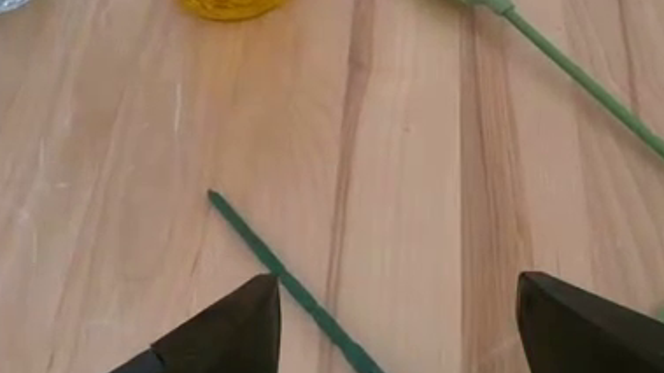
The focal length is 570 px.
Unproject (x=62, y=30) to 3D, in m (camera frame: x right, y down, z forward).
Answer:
(-0.121, -0.070, 0.258)

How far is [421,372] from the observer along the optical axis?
7.26 inches

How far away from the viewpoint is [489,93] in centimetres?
23.5

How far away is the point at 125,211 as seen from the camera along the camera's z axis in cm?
21.5

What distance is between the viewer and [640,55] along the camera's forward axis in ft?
0.798

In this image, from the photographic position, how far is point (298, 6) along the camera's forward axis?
261 mm

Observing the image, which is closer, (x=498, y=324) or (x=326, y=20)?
(x=498, y=324)

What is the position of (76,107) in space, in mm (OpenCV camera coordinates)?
(-106, -33, 238)

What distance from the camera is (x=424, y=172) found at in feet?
0.719

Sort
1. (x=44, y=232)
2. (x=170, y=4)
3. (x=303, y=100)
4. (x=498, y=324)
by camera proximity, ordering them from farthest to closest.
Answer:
(x=170, y=4) → (x=303, y=100) → (x=44, y=232) → (x=498, y=324)

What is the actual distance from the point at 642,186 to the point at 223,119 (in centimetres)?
16.6

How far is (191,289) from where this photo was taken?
7.86 inches

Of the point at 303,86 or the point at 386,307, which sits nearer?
the point at 386,307

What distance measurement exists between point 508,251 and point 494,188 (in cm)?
2.6

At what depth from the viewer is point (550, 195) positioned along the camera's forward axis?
0.213 metres

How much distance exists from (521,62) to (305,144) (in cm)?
10.0

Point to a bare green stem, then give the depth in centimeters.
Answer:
(354, 352), 18.6 centimeters

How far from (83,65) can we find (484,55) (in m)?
0.173
